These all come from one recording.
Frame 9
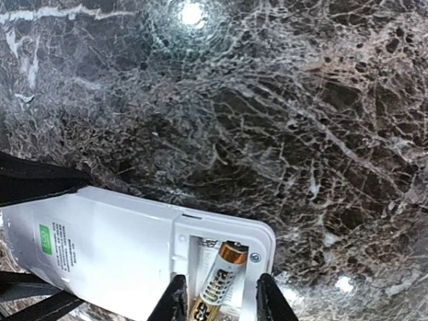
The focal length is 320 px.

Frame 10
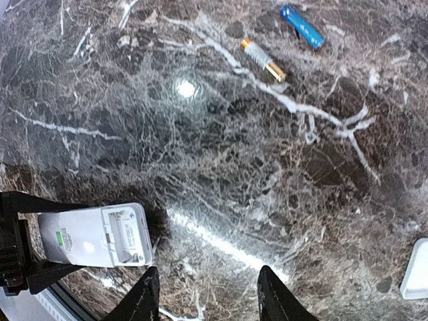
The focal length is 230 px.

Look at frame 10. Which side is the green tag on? Left.
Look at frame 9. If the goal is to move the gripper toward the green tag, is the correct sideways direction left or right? Left.
